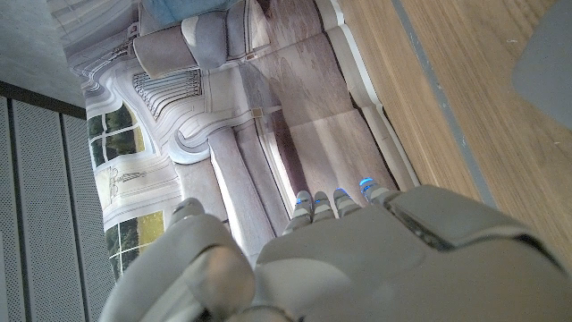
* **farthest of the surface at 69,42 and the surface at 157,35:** surface at 69,42
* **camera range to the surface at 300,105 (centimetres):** 46
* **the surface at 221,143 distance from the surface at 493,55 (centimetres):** 43
